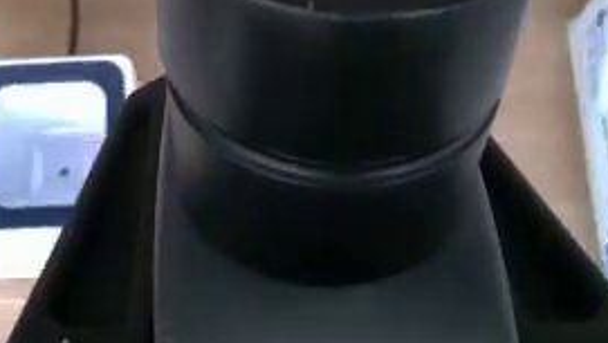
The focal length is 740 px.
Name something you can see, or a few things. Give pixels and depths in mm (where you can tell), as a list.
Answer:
- bottle (351,32)
- scanner (43,155): 385 mm

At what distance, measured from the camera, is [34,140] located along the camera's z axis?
15.21 inches

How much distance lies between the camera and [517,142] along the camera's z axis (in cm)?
48.5

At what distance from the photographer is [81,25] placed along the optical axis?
47.9 centimetres

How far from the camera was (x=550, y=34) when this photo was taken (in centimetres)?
51.2

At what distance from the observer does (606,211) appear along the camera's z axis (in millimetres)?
428

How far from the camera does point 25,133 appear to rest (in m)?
0.39

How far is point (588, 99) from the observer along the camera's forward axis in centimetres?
45.8
